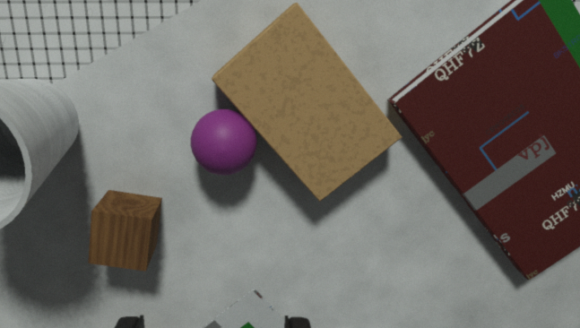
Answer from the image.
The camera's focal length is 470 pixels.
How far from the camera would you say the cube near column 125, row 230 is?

The z-distance from the camera to the cube near column 125, row 230 is 29.7cm.

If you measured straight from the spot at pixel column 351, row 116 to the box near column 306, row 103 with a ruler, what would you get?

A straight line from the spot at pixel column 351, row 116 to the box near column 306, row 103 would be 3.0cm long.

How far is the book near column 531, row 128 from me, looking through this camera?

The distance from the camera to the book near column 531, row 128 comes out to 32.3cm.

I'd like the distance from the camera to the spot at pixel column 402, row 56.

In camera coordinates, the spot at pixel column 402, row 56 has a depth of 31.7cm.

